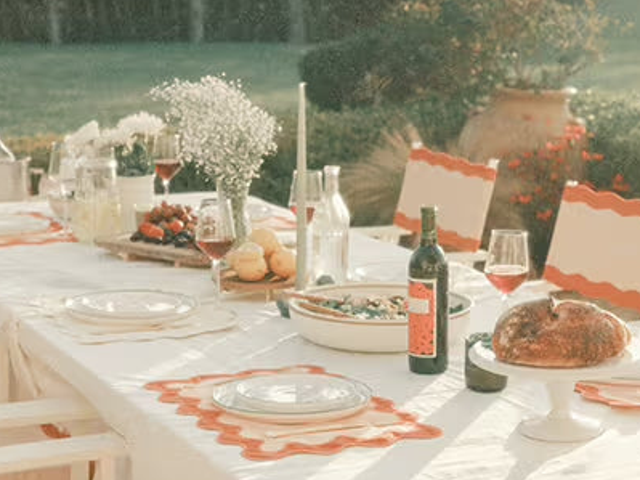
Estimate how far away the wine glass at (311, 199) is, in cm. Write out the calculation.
Opposite edges: (314, 169), (307, 221)
Actual span ≈ 12.0 cm
Apparent span = √((314 - 307)² + (221 - 169)²) = 52 px
Focal length ≈ 1400 px
Distance from the camera = focal length · actual span / apparent span = 1400 · 12.0 / 52 = 323.1 cm
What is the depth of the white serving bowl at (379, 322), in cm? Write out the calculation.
Opposite edges: (290, 318), (469, 318)
Actual span ≈ 35.1 cm
Apparent span = 469 - 290 = 179 px
Distance from the camera = focal length · actual span / apparent span = 1400 · 35.1 / 179 = 274.5 cm
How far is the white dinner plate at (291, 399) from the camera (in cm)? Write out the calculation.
Opposite edges: (211, 396), (371, 396)
Actual span ≈ 27.1 cm
Apparent span = 371 - 211 = 160 px
Distance from the camera = focal length · actual span / apparent span = 1400 · 27.1 / 160 = 237.1 cm
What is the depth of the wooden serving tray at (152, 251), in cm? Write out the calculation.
Opposite edges: (98, 245), (207, 259)
Actual span ≈ 30.2 cm
Apparent span = √((207 - 98)² + (259 - 245)²) = 110 px
Distance from the camera = focal length · actual span / apparent span = 1400 · 30.2 / 110 = 384.4 cm
